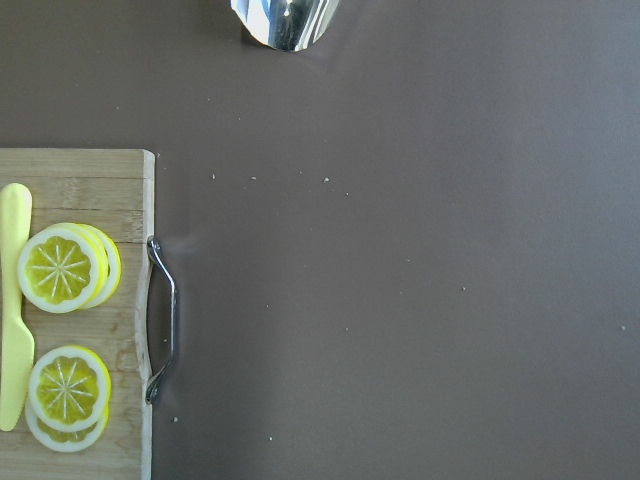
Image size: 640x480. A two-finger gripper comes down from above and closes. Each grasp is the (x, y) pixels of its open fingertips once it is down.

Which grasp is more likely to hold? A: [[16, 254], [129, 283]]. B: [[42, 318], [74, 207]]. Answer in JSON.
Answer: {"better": "B", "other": "blocked"}

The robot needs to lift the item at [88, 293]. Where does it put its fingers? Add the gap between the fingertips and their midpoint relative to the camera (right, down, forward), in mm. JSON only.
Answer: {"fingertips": [[64, 207], [78, 325]], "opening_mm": 82, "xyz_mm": [-171, 19, 317]}

